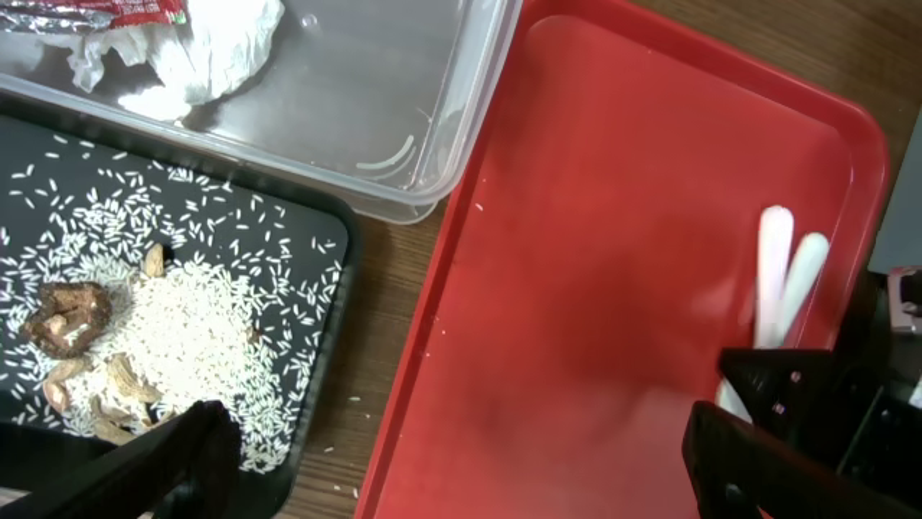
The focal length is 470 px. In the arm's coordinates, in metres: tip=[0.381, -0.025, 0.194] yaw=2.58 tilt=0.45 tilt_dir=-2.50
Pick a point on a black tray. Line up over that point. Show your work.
Black tray: pixel (39, 453)
Going straight down, the gripper lands at: (407, 300)
Offset right in the picture ≈ -0.203 m
Offset up in the picture ≈ -0.081 m
Picture right, in the arm's axes = (cos(yaw), sin(yaw)) = (cos(2.58), sin(2.58)) = (-0.846, 0.533)
Picture up, in the arm's axes = (-sin(yaw), cos(yaw)) = (-0.533, -0.846)
Move = offset right × picture right + offset up × picture up = -0.203 × (-0.846, 0.533) + (-0.081) × (-0.533, -0.846) = (0.215, -0.040) m
New position = tip + move = (0.381, -0.025) + (0.215, -0.040) = (0.596, -0.065) m
Length of the move = √(0.215² + (-0.040)²) = 0.219 m
Lined up already (within 0.02 m)? 0.219 ≥ 0.02, so no
